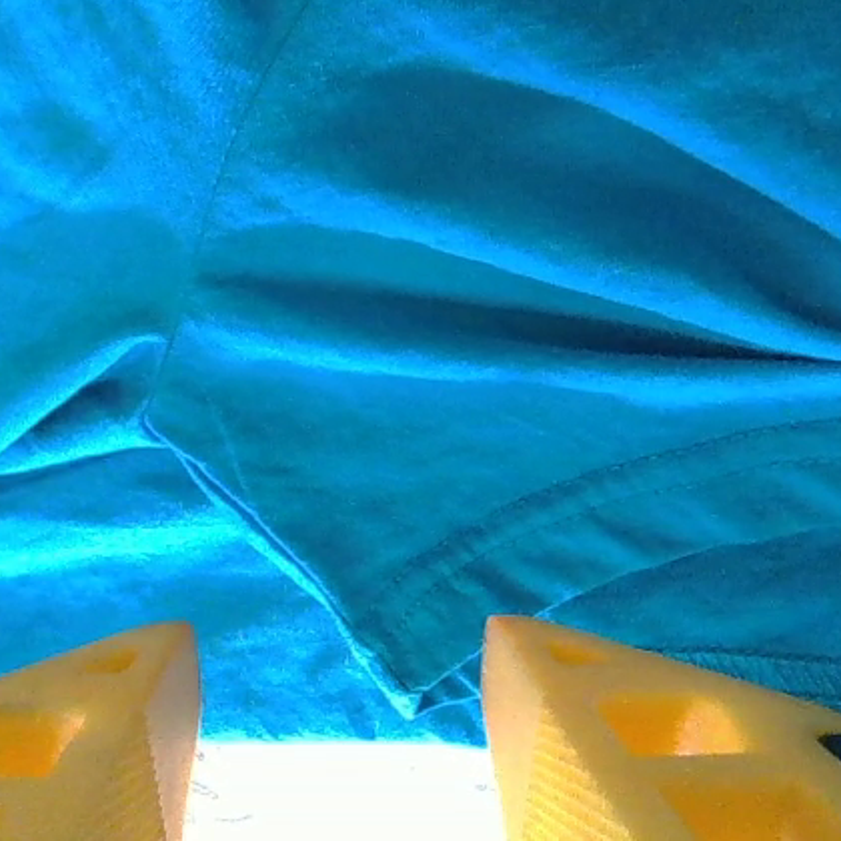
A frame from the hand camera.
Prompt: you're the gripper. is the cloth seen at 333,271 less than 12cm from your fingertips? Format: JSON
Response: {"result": true}

